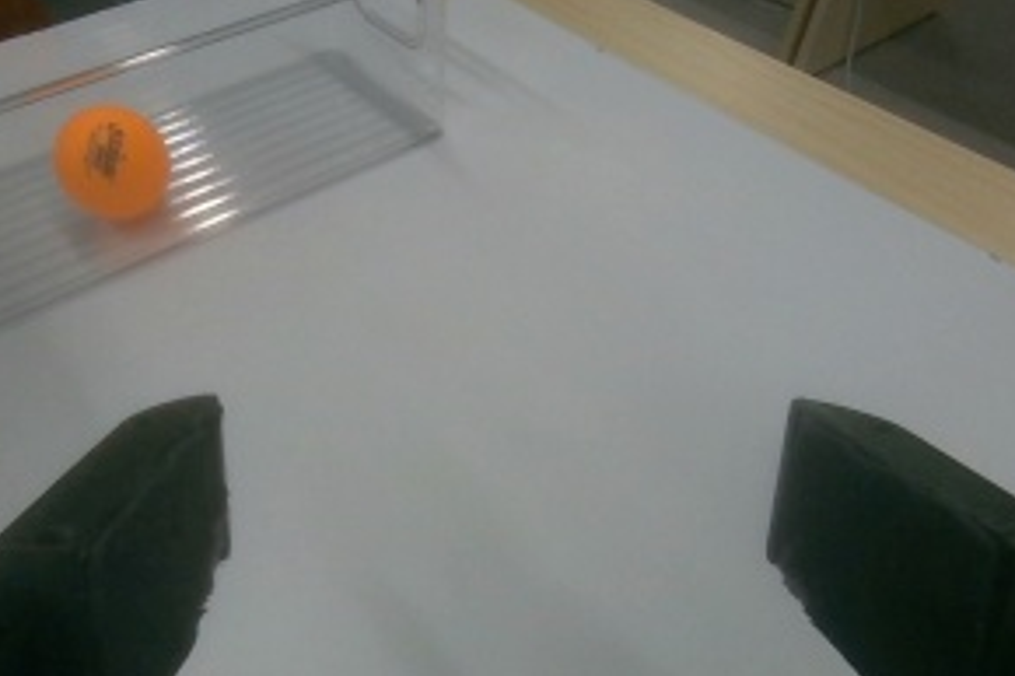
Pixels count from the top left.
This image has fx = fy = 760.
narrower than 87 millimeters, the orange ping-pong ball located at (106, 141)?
yes
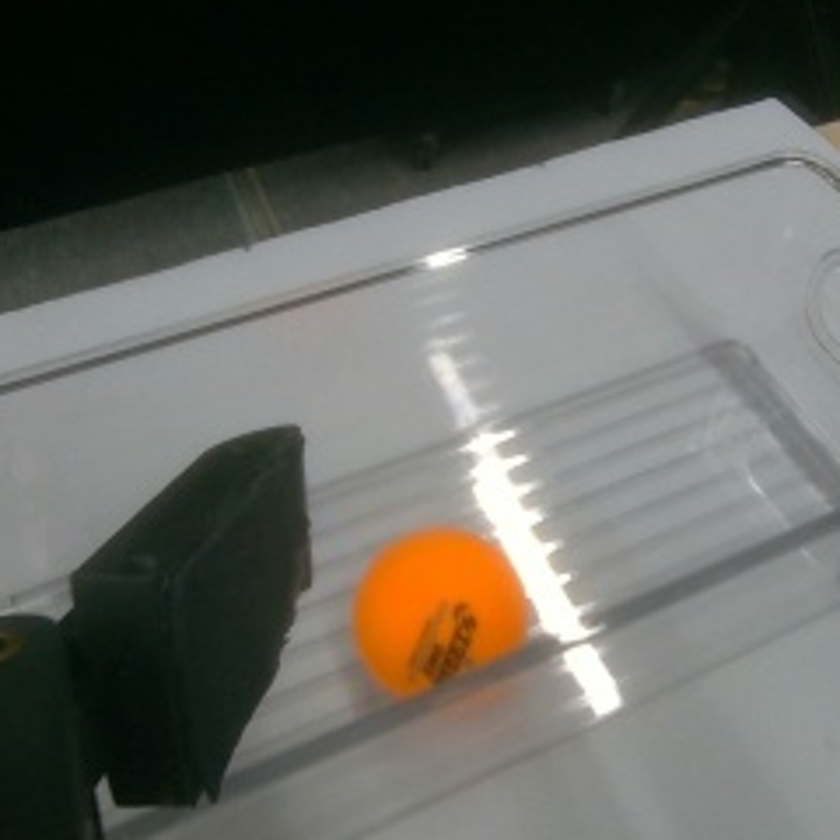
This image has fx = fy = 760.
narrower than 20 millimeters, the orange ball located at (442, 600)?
no
